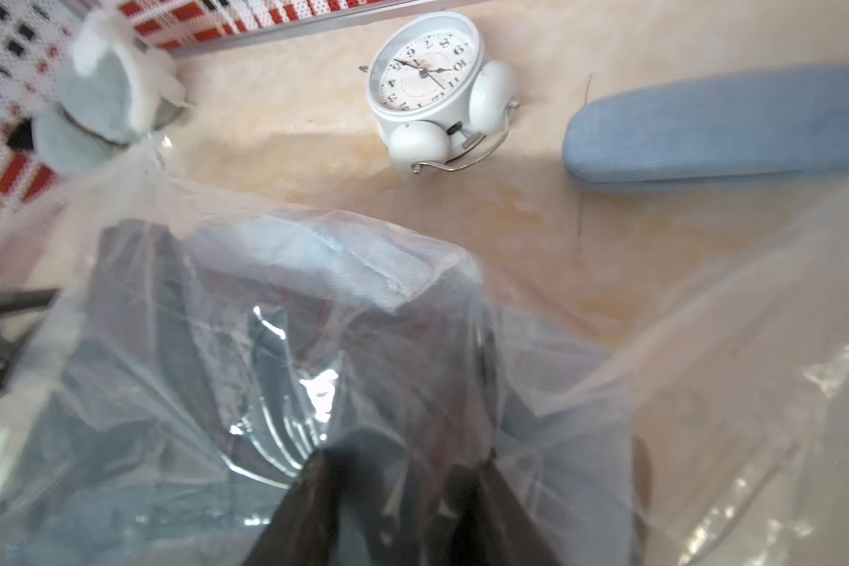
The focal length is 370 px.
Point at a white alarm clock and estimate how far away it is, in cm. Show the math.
Location: (442, 95)
Edge pixels: (377, 121), (505, 64)
Apparent size = √((505 − 377)² + (121 − 64)²) = 140 px
Physical size ≈ 10.6 cm
Distance = focal length × physical size / apparent size = 370 × 10.6 / 140 = 28.0 cm
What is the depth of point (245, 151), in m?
0.46
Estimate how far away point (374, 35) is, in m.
0.44
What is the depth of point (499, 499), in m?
0.08
